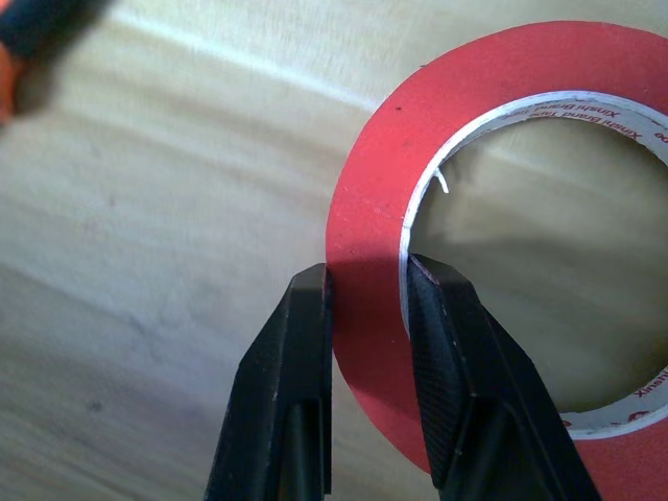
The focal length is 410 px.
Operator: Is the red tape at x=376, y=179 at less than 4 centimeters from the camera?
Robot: no
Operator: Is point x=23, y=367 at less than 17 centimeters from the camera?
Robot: yes
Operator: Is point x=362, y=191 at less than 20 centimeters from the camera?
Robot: yes
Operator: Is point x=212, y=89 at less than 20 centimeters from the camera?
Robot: yes
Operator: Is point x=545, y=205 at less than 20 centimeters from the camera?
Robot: yes
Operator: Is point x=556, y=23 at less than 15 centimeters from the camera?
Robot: yes
